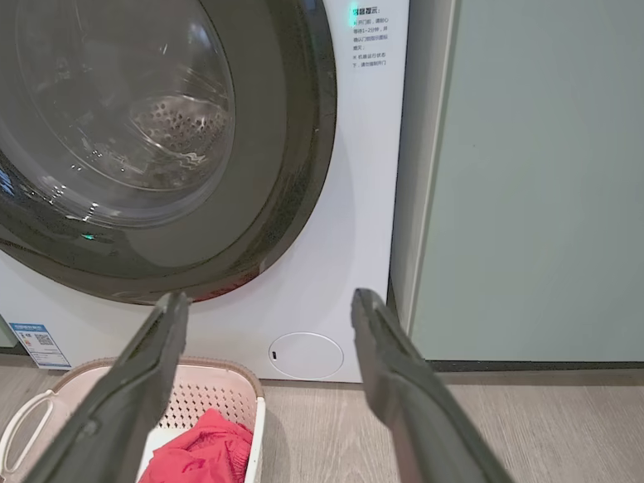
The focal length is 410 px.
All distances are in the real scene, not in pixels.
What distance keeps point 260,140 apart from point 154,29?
0.147 m

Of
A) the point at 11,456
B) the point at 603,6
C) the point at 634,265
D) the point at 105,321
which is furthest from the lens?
the point at 105,321

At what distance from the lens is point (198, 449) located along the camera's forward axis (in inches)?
18.40

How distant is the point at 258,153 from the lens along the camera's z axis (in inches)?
15.06

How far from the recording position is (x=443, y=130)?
40.9 cm

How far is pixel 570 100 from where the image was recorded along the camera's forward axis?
0.395m

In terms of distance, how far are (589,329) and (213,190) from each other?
51.2 cm

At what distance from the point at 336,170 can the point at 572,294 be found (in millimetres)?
336

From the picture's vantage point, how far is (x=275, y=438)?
1.951ft

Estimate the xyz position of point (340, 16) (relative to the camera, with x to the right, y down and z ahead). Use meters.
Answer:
(0.015, -0.189, 0.343)

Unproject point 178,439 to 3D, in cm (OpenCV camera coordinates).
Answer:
(-18.9, 26.3, 51.5)

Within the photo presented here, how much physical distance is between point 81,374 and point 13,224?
22.0 cm

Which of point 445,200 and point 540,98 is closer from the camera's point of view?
point 540,98

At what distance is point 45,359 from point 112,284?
32.0cm

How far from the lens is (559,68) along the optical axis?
1.239 ft

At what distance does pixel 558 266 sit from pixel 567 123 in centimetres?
17.7

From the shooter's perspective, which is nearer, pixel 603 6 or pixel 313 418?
pixel 603 6

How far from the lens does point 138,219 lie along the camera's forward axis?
1.518 ft

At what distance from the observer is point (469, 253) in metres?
0.496

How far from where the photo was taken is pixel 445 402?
0.072 metres

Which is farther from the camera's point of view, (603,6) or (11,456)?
(11,456)

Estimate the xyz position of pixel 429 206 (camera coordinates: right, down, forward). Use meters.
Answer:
(0.115, -0.037, 0.460)

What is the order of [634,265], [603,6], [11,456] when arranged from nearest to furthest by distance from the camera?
1. [603,6]
2. [11,456]
3. [634,265]
